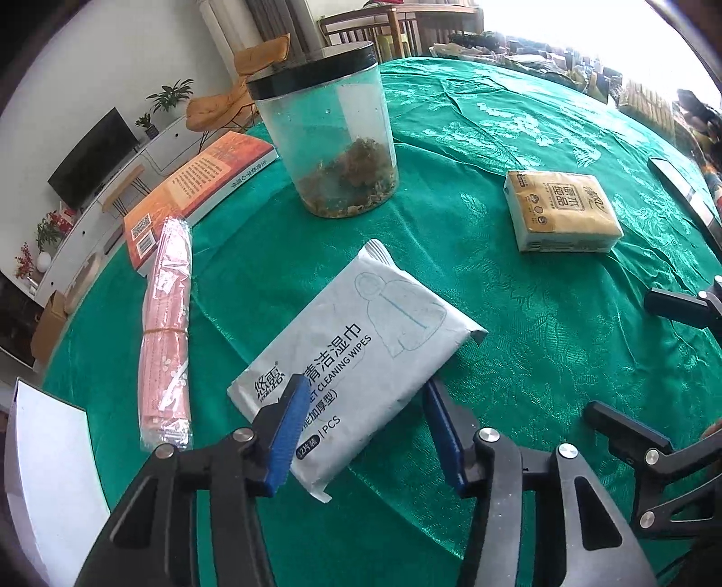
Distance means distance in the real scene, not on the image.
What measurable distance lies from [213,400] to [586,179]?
0.950 feet

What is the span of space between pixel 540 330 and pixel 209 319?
0.213 meters

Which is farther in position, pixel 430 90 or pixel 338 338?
pixel 430 90

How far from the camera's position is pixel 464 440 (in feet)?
0.242

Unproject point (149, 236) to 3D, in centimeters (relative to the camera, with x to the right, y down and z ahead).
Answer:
(-23.9, -8.1, 23.0)

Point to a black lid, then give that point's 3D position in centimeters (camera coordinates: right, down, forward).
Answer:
(314,74), at (-2.7, -12.5, 10.6)

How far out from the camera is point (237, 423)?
139mm

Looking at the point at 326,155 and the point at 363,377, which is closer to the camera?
the point at 363,377

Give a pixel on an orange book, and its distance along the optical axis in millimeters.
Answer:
[199,185], 249 millimeters

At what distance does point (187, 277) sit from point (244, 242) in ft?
0.186

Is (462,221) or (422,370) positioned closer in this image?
(422,370)

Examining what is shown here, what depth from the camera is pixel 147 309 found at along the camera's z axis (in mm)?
161

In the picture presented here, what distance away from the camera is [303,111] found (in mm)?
125

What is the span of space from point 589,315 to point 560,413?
0.062 m

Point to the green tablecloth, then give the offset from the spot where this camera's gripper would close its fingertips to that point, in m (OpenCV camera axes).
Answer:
[519, 316], offset (0.084, -0.031, 0.004)

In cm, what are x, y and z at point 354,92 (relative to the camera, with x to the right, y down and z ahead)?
(-0.6, -12.4, 12.3)

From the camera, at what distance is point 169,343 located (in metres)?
0.154

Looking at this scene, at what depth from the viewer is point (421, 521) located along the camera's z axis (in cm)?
9.8

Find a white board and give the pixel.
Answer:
(45, 461)

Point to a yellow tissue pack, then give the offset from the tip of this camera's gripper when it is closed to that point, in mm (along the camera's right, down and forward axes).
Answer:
(562, 210), offset (119, -95, -1)

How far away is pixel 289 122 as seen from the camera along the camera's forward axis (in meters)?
0.133

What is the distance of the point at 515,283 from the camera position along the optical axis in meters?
0.144
